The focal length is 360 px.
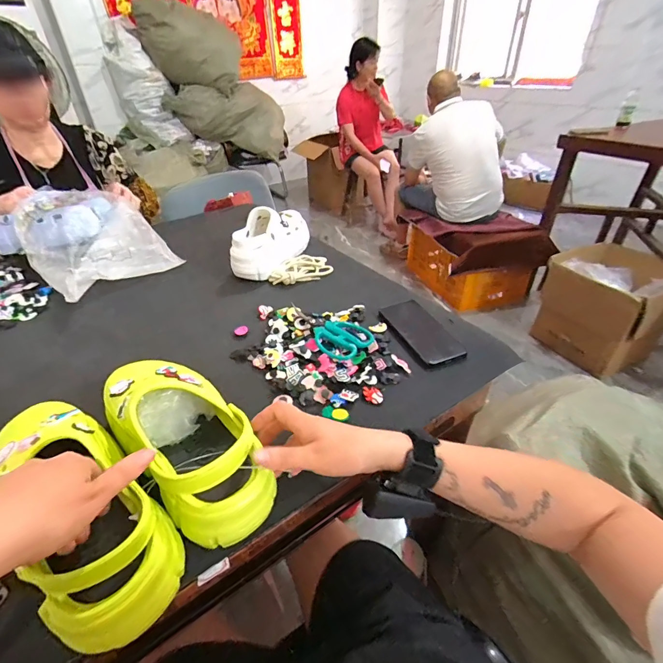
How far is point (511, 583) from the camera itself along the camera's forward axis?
661 mm

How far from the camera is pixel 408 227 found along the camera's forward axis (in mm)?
2300

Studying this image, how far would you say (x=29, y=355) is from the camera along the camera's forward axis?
63.0 cm

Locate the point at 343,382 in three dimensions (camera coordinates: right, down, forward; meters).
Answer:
(0.017, 0.072, 0.513)

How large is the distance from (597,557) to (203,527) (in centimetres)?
33.8

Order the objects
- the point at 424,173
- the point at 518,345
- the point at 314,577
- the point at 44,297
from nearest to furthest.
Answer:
1. the point at 314,577
2. the point at 44,297
3. the point at 518,345
4. the point at 424,173

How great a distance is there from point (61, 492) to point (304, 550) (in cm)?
52.2

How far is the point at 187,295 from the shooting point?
758mm

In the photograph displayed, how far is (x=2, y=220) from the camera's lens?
0.807 meters

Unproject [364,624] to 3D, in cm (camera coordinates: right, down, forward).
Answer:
(4.3, 38.3, 47.3)

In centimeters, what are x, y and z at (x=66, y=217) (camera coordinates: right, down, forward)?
(-57.3, -24.6, 78.3)

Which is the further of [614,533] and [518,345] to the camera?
[518,345]

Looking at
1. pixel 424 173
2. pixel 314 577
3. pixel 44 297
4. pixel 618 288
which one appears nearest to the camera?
pixel 314 577

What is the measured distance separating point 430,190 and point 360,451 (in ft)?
6.701

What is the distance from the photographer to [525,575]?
0.632 metres

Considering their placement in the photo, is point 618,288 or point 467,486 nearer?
point 467,486

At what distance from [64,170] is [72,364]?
79.9 centimetres

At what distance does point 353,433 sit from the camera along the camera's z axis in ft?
1.129

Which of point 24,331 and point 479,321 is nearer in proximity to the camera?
point 24,331

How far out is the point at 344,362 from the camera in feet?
1.778

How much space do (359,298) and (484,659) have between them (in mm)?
549

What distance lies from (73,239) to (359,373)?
65.7cm

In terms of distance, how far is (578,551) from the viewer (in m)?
0.314
